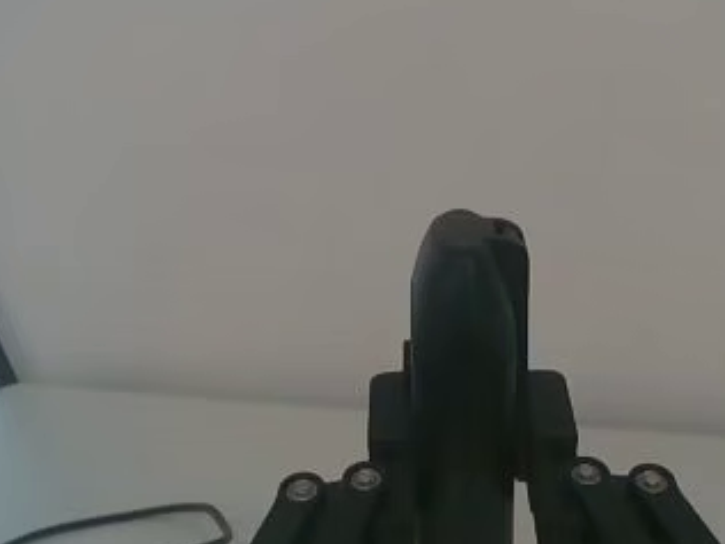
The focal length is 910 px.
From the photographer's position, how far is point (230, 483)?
0.592 metres

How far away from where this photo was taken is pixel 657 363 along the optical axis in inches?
20.64

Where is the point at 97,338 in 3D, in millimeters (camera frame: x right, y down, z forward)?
(-215, 53, 761)

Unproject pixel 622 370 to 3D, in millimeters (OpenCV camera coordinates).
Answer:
(157, 59, 538)

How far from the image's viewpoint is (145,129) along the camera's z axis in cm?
62.5

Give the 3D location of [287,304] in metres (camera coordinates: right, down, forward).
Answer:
(-0.051, 0.021, 0.641)

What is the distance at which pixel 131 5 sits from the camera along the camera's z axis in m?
0.578

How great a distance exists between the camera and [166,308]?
70.4cm

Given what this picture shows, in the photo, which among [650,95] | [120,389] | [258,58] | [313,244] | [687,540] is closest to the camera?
[687,540]

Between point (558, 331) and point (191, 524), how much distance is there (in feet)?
0.818

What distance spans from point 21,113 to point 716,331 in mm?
506

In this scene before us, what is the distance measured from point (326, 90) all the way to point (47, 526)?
0.328 m

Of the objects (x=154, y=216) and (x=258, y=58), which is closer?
(x=258, y=58)

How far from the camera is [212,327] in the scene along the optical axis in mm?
690

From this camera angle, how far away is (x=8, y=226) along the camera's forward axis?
0.745 metres

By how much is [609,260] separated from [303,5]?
0.753ft

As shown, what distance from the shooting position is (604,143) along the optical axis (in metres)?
0.474

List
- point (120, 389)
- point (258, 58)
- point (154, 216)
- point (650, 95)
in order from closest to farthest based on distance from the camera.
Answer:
point (650, 95)
point (258, 58)
point (154, 216)
point (120, 389)

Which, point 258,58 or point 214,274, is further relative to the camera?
point 214,274

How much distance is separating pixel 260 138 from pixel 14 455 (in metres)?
0.316

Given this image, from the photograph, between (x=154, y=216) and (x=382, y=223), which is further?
(x=154, y=216)

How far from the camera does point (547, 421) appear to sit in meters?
0.159

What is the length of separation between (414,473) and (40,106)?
0.580 meters
